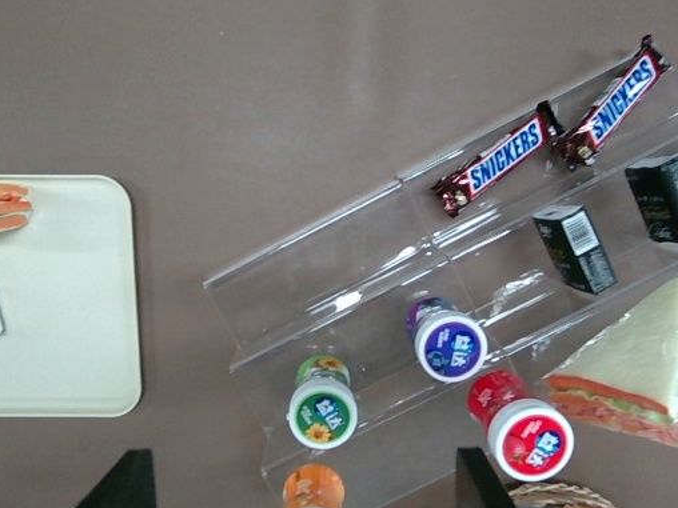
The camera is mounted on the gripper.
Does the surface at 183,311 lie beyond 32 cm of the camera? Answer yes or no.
yes
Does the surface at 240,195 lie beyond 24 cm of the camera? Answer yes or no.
yes
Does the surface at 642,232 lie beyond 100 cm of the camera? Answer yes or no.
no
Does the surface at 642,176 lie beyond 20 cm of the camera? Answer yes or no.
yes
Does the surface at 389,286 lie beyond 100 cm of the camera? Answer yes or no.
no
